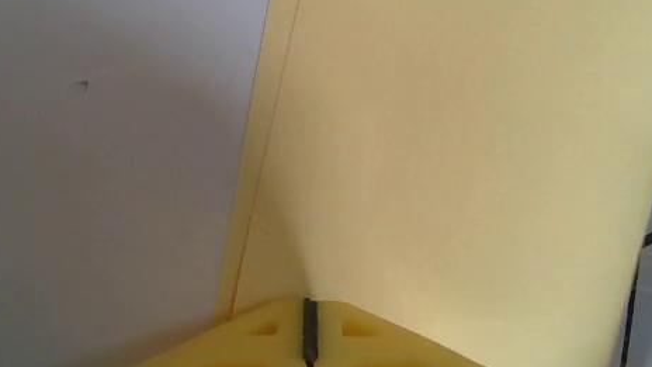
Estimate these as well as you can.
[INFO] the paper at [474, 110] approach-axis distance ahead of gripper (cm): 3
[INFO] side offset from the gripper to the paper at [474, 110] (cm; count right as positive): 3
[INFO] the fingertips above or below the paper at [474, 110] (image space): below
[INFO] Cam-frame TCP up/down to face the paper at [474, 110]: up
